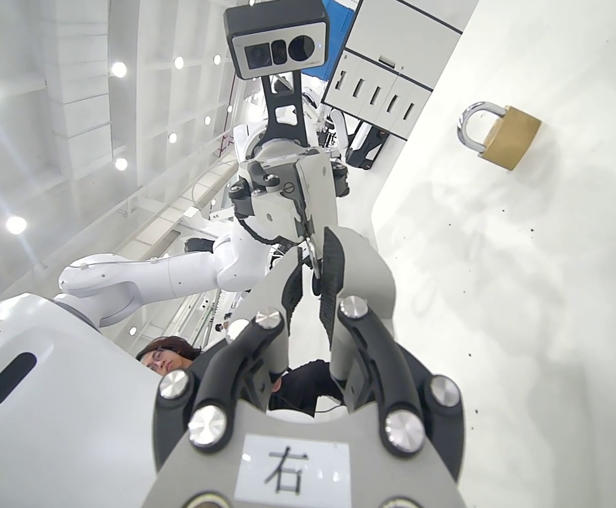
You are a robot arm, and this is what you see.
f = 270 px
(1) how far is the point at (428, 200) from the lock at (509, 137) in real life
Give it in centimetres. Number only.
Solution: 14
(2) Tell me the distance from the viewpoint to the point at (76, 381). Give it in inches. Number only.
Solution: 13
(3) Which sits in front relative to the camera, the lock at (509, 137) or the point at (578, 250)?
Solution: point at (578, 250)
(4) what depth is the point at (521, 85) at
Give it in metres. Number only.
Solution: 0.25
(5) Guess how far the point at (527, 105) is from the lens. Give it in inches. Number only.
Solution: 9
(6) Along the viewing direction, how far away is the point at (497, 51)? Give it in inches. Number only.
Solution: 12
